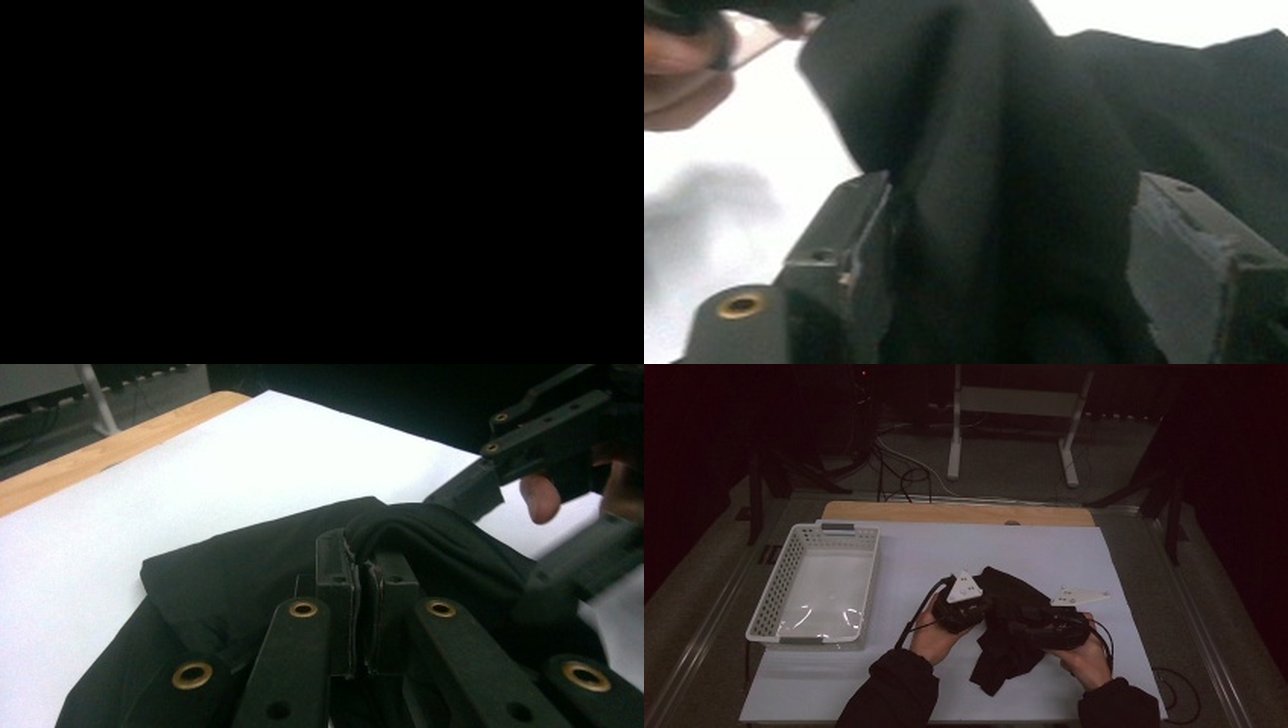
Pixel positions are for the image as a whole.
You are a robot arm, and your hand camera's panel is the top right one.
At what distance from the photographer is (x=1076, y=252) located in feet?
0.492

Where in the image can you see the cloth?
[1016, 115]

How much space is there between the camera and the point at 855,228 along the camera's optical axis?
7.9 centimetres

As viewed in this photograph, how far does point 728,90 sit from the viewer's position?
190 millimetres

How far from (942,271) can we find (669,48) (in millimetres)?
107

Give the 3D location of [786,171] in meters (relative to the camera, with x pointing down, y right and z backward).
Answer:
(-0.006, -0.098, -0.284)

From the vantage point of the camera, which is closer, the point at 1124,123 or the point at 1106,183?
the point at 1106,183

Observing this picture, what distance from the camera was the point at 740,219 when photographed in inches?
10.56

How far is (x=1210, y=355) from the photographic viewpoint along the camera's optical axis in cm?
7.1

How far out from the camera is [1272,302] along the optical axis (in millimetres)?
68

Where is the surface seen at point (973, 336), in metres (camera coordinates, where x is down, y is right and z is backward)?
(0.034, 0.002, -0.113)

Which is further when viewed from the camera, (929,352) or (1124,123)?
(1124,123)

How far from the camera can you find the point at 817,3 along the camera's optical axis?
0.133 m

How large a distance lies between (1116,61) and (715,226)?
22.3 centimetres

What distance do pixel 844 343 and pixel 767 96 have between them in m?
0.293

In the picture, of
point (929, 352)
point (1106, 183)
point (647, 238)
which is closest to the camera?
point (929, 352)

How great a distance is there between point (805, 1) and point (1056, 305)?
111mm

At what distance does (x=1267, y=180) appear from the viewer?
0.686 feet
